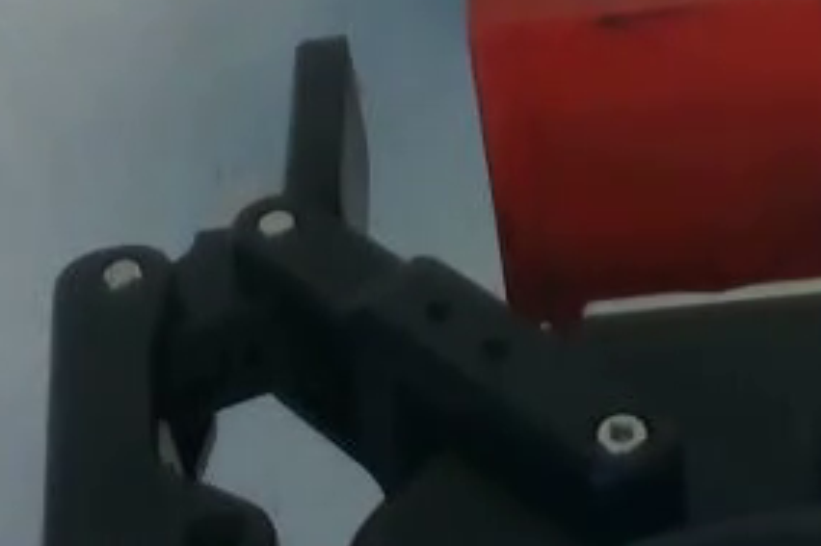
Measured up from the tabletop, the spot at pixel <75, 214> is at 0.000 m.
